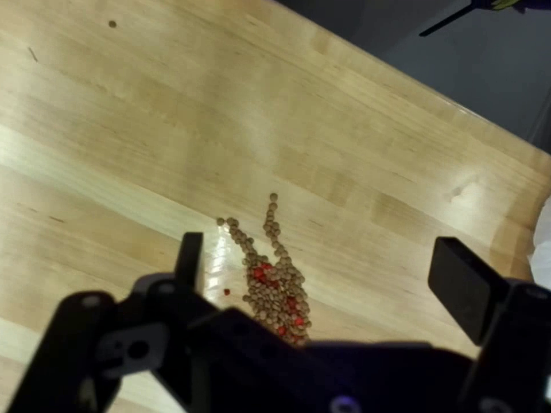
Tell me how far into the scene the point at (295, 362) sits, measured from the camera.
[A] 8.1 centimetres [B] 11.5 centimetres [C] 23.2 centimetres [D] 16.3 centimetres
A
How far away does the point at (162, 346) sit from the point where this was shot?
[A] 22.1 centimetres [B] 11.4 centimetres
B
Report the depth value at the point at (504, 231).
[A] 39.2 centimetres [B] 26.4 centimetres
A
dist the point at (79, 395) to the point at (504, 231)?
[A] 28.1 centimetres [B] 39.7 centimetres [C] 19.9 centimetres
B
Please verify whether the lens is less than 18 centimetres from the point at (352, 270).
[A] Yes [B] No
B
How much distance separates the camera from the point at (506, 153)?
[A] 68.4 centimetres [B] 38.7 centimetres [C] 213.1 centimetres [D] 120.7 centimetres
B
The point at (79, 395) — depth?
[A] 7.6 centimetres [B] 1.9 centimetres [C] 1.0 centimetres [D] 3.8 centimetres
A
Estimate how far from the lens the point at (224, 236) is.
[A] 11.0 centimetres [B] 33.3 centimetres [C] 19.1 centimetres [D] 6.3 centimetres
B
